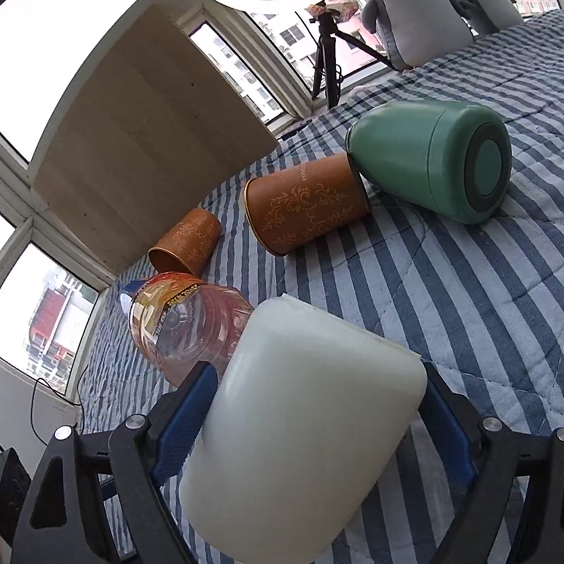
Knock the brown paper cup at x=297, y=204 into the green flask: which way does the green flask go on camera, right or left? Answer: right
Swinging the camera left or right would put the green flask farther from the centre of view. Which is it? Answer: left
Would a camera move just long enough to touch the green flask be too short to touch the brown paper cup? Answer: yes
